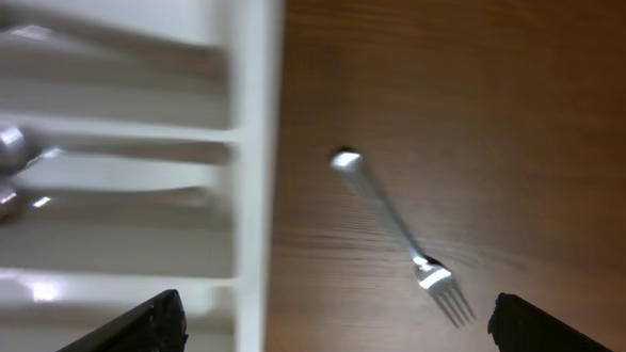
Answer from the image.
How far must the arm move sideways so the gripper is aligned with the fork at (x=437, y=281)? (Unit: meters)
Just about 0.087 meters to the right.

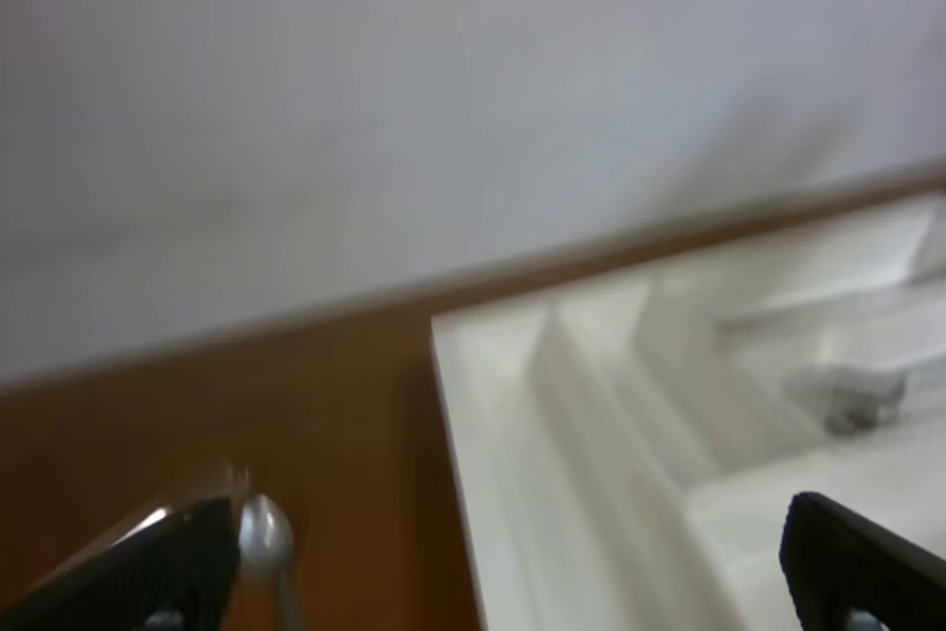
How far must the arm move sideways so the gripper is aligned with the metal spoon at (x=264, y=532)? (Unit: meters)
Just about 0.138 meters to the left.

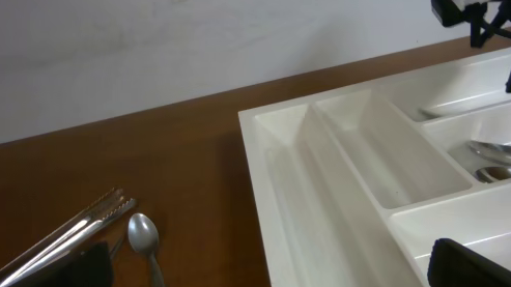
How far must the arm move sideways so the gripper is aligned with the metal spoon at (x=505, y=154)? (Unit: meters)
Just about 0.241 meters to the right.

